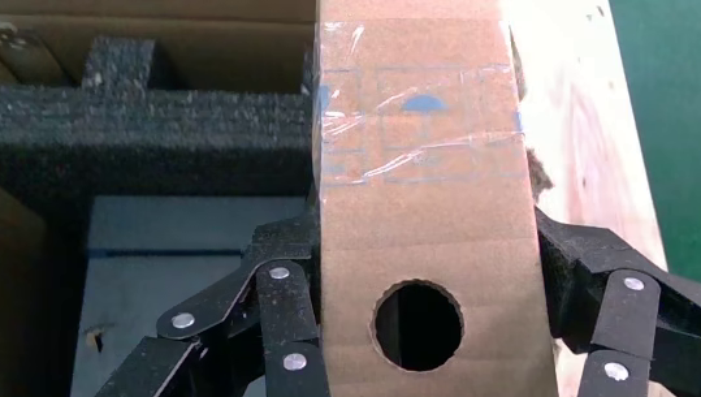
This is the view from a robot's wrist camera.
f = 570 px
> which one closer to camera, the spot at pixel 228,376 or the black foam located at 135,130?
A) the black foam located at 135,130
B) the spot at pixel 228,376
B
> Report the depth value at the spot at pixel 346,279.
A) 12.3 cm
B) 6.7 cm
A
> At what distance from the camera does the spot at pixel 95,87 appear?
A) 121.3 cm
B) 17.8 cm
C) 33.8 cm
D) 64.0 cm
C
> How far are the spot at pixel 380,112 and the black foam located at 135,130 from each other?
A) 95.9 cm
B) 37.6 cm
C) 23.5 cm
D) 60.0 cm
C
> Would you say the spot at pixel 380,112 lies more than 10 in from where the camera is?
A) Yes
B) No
B
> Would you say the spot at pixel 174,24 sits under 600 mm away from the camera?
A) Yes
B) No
A
